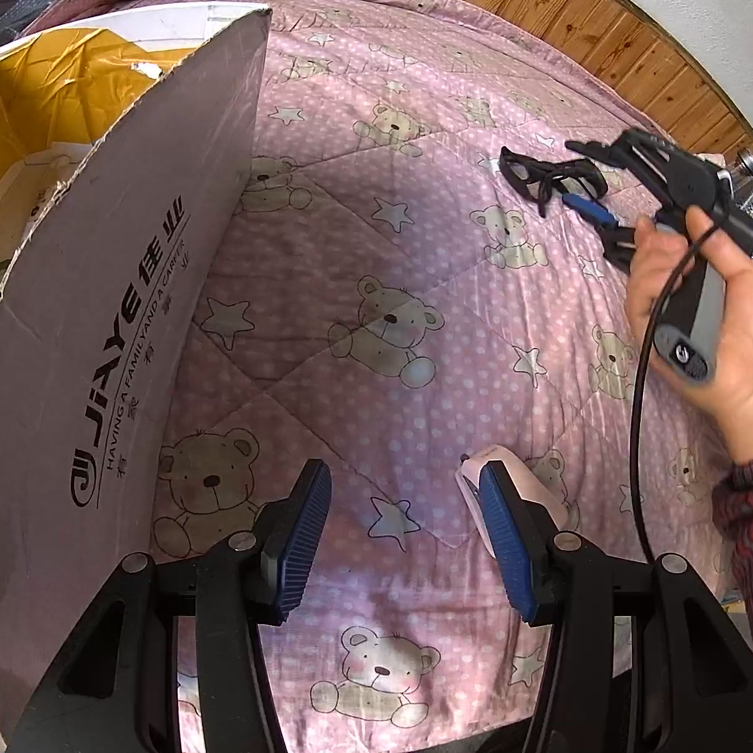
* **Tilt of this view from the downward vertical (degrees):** 24 degrees
